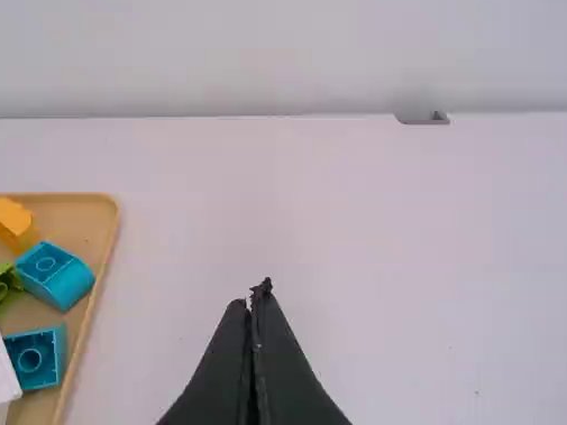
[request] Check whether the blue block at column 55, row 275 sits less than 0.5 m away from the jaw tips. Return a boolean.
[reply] true
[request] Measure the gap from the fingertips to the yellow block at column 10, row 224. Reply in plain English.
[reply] Measured at the fingertips, my distance to the yellow block at column 10, row 224 is 12.1 in.
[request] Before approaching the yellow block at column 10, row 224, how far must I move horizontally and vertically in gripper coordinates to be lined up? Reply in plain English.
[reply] To line the gripper up with the yellow block at column 10, row 224 in its own frame, it should move 7.4 in to the left and 4.8 in down.
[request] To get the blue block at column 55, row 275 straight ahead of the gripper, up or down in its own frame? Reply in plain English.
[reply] For pointing at the blue block at column 55, row 275, the required vertical shift in the gripper's frame is down.
